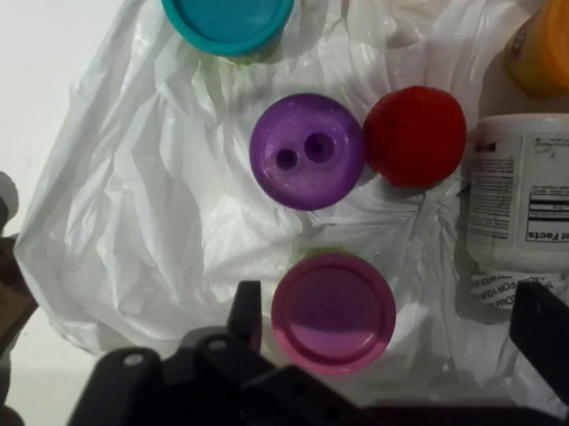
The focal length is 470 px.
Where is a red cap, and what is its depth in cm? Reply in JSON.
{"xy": [416, 122], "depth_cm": 19.2}
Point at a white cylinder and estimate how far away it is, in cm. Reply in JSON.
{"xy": [532, 149], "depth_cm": 18.8}
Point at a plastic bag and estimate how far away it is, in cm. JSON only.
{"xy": [157, 226], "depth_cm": 20.7}
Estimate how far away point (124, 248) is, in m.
0.198
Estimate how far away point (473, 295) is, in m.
0.220
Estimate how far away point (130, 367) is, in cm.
10.4
